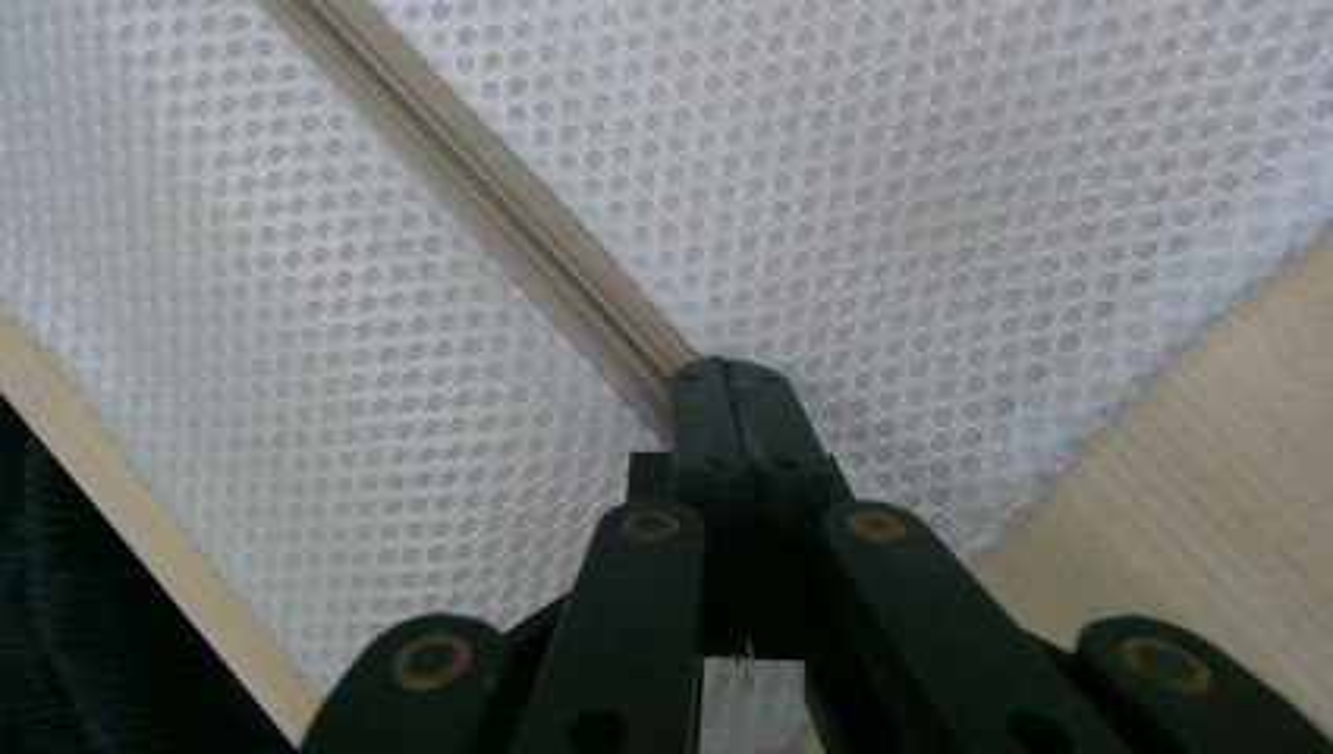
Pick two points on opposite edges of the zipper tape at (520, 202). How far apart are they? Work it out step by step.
Physical size ≈ 1.2 cm
Edges: (460, 219), (520, 163)
Apparent size = √((520 − 460)² + (219 − 163)²) = 82 px
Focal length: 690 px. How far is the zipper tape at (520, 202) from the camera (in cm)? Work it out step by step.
Depth = focal length × physical size ÷ apparent size = 690 × 1.2 ÷ 82 = 10.1 cm
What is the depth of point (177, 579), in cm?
12.8
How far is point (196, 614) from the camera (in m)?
0.128
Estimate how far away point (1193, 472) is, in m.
0.102
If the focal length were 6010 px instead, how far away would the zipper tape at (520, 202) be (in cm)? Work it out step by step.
Depth = focal length × physical size ÷ apparent size = 6010 × 1.2 ÷ 82 = 88.0 cm
